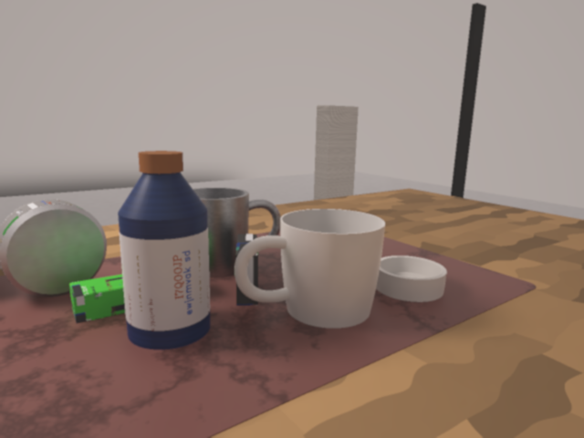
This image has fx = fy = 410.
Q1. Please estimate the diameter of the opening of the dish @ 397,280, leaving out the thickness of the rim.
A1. 2 inches.

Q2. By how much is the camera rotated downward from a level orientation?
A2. 14 degrees.

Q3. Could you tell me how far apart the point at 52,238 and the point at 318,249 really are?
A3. 9 inches.

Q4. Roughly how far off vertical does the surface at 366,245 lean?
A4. 1 degree.

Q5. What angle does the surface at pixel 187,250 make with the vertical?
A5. 0 degrees.

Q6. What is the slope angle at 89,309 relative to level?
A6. 90 degrees.

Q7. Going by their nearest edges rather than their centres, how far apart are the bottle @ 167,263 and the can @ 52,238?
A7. 3 inches.

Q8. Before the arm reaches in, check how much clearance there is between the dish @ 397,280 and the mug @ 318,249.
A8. 1 inch.

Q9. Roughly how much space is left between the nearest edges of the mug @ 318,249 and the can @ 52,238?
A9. 6 inches.

